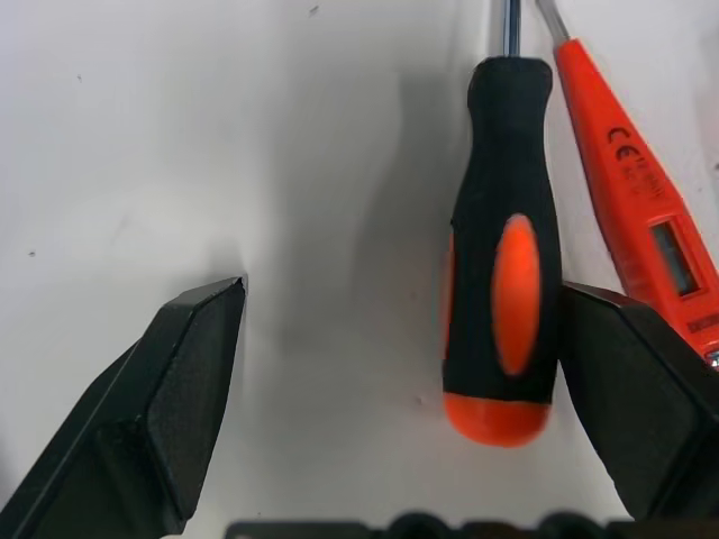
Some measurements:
Input: What is the distance between the camera and the point at (171, 143)? Give it in inches.
Output: 4.2
Input: What depth does the camera see the point at (39, 498) at? Give it in inches.
Output: 2.0
Input: If you measured straight from the point at (340, 34) to the point at (365, 263) with a ruler, what would you get? Give it in inches.
Output: 2.3
Input: Find the depth of the point at (340, 34). Give it in inches.
Output: 4.4
Input: I'd like the distance from the camera to the point at (251, 26). Give it in inches.
Output: 4.4
Input: Estimate how far from the lens the point at (427, 316) is. Give it in inches.
Output: 4.0
Input: How far does the point at (365, 263) lie from the point of view of this shot? Give it in inches.
Output: 4.1
